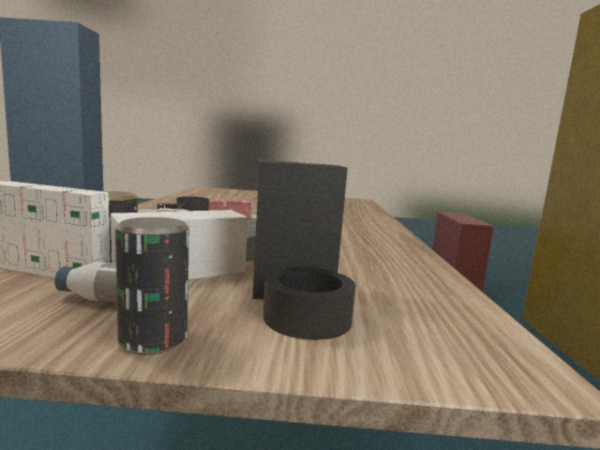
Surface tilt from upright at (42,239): 0°
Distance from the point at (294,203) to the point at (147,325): 23 cm
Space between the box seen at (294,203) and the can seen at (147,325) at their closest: 12 cm
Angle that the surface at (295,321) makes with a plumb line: 0°
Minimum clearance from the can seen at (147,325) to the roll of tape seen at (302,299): 9 cm
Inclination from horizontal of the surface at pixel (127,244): 90°
